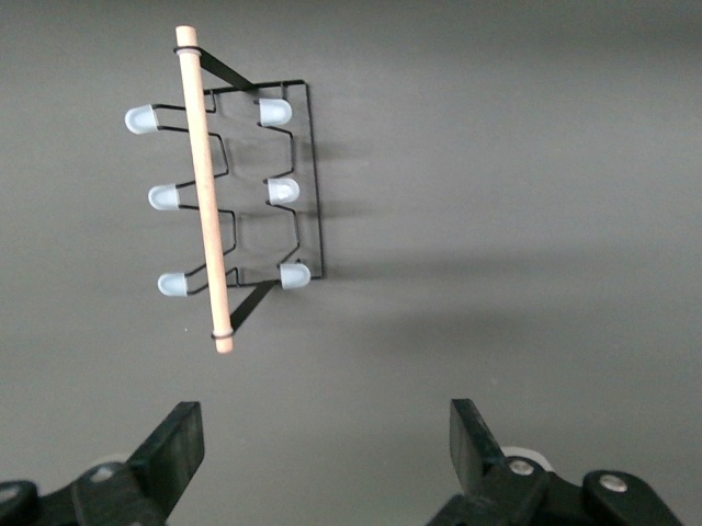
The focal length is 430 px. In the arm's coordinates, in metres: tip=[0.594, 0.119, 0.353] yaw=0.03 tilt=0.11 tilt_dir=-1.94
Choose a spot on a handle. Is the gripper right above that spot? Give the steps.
Handle: pixel (187, 35)
Going straight down, the gripper lands at: (358, 264)
Gap right in the image ≈ -0.113 m
Gap up in the image ≈ 0.201 m
Image right, in the arm's axes = (cos(yaw), sin(yaw)) = (cos(0.03), sin(0.03)) = (1.000, 0.030)
Image up, in the arm's axes = (-sin(yaw), cos(yaw)) = (-0.030, 1.000)
Move = gap right × image right + gap up × image up = -0.113 × (1.000, 0.030) + 0.201 × (-0.030, 1.000) = (-0.119, 0.198) m
Target = tip + move = (0.594, 0.119) + (-0.119, 0.198) = (0.475, 0.317) m
Length of the move = √((-0.119)² + 0.198²) = 0.231 m
Lined up (within 0.02 m)? 0.231 ≥ 0.02, so no
